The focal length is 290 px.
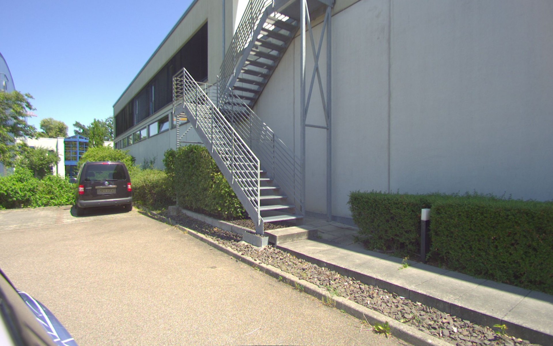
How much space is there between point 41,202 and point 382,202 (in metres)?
14.0

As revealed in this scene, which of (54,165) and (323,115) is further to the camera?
(54,165)

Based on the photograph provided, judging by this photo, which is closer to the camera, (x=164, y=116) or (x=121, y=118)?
(x=164, y=116)

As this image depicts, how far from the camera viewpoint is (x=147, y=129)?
71.2 feet

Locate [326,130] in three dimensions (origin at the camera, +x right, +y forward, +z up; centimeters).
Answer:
(131, 693, 98)

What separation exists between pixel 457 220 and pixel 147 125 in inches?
860

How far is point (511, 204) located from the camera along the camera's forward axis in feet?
11.1

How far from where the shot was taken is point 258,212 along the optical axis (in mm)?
5492

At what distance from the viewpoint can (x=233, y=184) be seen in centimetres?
603

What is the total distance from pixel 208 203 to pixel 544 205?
5.90m

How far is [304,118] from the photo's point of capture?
7.51 m

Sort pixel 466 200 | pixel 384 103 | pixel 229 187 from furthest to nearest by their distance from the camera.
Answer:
1. pixel 229 187
2. pixel 384 103
3. pixel 466 200

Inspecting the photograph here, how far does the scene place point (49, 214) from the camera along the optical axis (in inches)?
428

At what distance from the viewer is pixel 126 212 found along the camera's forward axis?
10.6 metres

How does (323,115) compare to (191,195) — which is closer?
(323,115)

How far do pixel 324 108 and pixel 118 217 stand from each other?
7.74 meters

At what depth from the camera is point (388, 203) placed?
14.1ft

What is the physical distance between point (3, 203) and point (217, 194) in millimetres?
10965

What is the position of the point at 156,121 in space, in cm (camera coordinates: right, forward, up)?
(-786, 1950, 335)

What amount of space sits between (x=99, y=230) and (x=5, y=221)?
423 cm

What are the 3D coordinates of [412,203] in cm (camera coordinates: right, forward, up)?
(198, 405, -43)

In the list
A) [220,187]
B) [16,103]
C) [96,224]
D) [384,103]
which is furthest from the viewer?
[16,103]

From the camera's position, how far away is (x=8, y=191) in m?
11.5
